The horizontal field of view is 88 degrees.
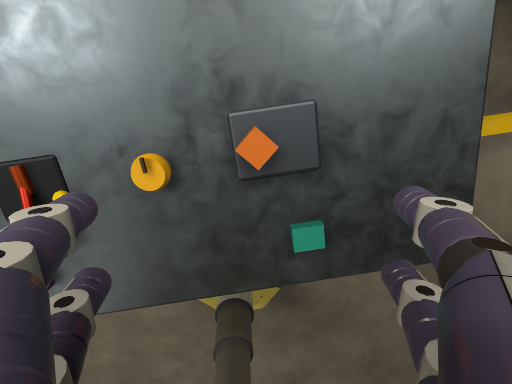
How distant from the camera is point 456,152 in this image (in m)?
0.49

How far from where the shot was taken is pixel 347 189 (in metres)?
0.51

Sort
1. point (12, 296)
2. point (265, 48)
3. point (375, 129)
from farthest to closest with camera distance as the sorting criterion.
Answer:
point (375, 129), point (265, 48), point (12, 296)

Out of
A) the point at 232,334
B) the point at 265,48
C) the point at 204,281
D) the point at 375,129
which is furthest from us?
the point at 232,334

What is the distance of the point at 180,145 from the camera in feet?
1.52

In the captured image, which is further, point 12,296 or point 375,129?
point 375,129

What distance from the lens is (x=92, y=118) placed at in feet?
1.45

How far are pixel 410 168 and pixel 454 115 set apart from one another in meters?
0.11

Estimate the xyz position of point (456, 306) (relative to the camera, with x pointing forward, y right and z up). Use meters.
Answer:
(0.078, 0.059, -0.033)

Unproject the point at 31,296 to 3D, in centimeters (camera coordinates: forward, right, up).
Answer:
(8.3, -7.0, -3.2)

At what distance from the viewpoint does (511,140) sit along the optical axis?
1405 mm

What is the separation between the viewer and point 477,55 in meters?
0.44

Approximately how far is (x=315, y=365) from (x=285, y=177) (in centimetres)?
183.4

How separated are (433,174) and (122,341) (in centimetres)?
191.9

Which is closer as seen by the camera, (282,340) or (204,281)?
(204,281)

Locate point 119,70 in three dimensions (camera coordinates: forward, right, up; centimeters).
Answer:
(42.3, -21.6, 19.2)

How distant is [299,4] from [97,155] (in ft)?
1.35

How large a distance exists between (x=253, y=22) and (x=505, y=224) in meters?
1.91

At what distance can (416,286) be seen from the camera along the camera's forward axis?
17.5cm

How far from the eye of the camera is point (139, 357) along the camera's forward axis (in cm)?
172.1

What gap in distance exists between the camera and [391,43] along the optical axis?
43.1 cm

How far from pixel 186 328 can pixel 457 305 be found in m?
1.86

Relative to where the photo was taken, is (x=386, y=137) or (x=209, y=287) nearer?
(x=386, y=137)
